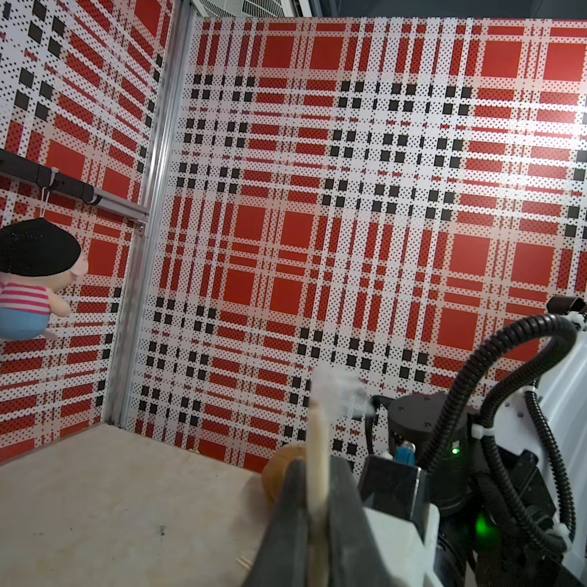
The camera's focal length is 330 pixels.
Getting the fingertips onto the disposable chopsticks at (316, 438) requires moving zero centimetres right, three centimetres up and one centimetre back.
